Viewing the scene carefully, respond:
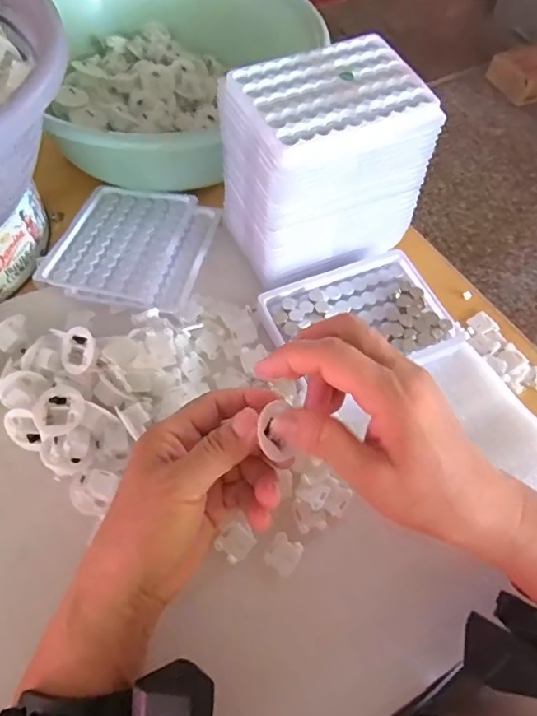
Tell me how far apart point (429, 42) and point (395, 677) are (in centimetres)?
214.2

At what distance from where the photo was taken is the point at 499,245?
146.8cm

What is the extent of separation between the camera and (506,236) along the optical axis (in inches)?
58.89

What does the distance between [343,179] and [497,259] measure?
1228 mm

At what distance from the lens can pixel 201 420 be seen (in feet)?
0.990

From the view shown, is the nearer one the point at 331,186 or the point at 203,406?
the point at 203,406

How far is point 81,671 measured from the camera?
244 millimetres

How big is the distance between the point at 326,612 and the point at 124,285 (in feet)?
0.912

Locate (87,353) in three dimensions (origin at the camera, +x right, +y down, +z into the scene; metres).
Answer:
(-0.123, -0.003, 0.356)

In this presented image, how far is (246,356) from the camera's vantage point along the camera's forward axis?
15.31 inches

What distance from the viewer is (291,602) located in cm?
31.6

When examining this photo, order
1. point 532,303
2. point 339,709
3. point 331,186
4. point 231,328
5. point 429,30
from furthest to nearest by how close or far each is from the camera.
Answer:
point 429,30 > point 532,303 > point 231,328 > point 331,186 > point 339,709

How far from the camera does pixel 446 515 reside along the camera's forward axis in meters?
0.246

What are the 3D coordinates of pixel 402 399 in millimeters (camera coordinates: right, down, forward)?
(61, 19, 240)

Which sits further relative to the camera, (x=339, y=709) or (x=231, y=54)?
(x=231, y=54)

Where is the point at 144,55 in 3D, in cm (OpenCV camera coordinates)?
(-13.3, -32.4, 56.0)

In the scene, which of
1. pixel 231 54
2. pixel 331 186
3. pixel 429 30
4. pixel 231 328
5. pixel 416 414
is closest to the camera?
pixel 416 414

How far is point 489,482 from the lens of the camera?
25.5 cm

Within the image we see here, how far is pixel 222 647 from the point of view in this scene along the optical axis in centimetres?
30.3

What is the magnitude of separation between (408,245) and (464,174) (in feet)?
4.550

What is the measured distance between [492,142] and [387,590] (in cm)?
172.4

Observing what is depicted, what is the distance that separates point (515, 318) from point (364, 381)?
125.3 cm

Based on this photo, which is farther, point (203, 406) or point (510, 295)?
point (510, 295)
